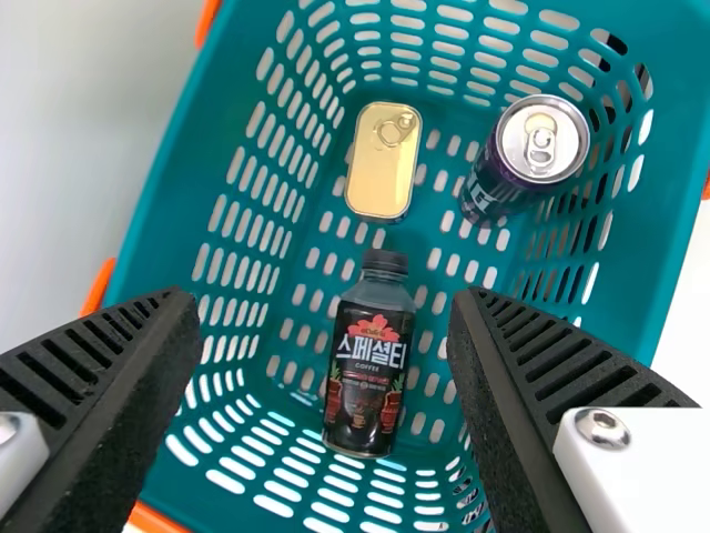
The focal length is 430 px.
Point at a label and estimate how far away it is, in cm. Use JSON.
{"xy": [369, 372], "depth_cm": 33.4}
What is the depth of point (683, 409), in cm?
6.8
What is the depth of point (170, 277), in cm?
25.7
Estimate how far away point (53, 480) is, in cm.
6.2
